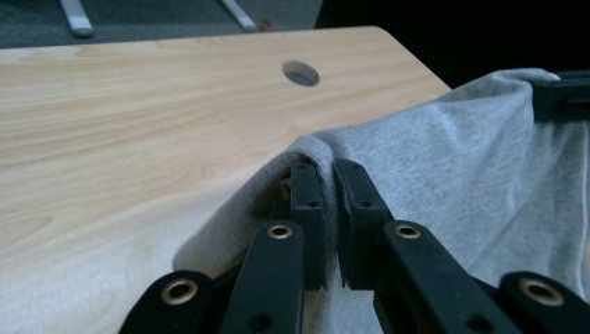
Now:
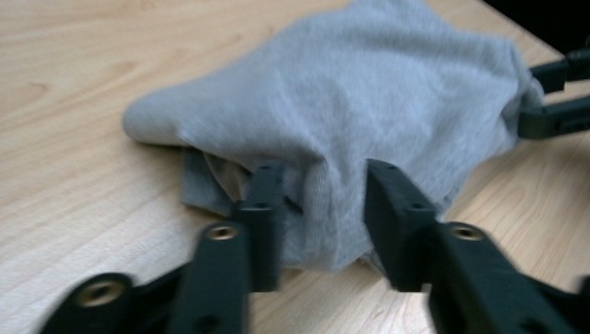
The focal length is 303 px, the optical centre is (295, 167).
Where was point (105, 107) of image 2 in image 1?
hidden
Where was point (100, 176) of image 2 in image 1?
out of view
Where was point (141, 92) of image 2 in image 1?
hidden
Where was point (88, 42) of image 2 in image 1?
[153, 227]
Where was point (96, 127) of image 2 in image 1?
out of view
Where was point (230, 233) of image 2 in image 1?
on the gripper
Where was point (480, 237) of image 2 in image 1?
on the gripper
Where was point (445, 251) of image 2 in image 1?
on the gripper
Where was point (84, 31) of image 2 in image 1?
[149, 213]
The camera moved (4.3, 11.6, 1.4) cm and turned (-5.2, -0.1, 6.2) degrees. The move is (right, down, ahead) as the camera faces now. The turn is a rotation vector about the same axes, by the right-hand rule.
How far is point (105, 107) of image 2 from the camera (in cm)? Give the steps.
In image 1: hidden, so can't triangulate
Estimated depth: about 17.4 cm
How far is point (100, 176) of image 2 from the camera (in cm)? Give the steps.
In image 1: out of view, so can't triangulate
Estimated depth: about 15.1 cm
